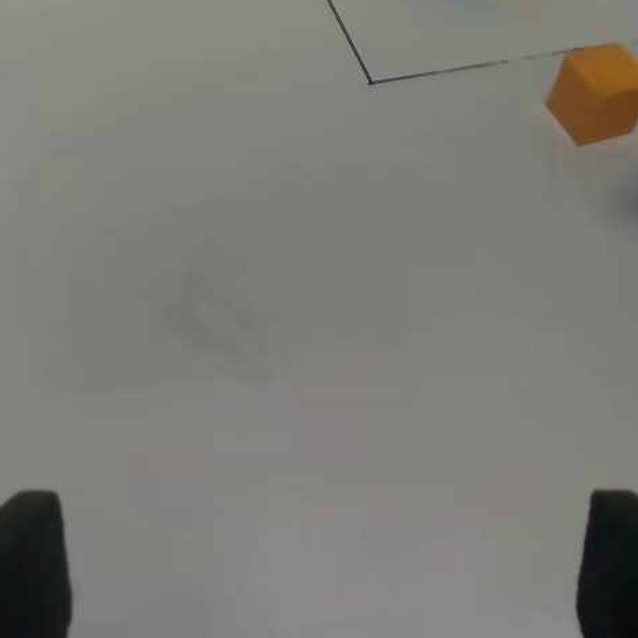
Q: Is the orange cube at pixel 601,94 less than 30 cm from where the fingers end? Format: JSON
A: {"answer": false}
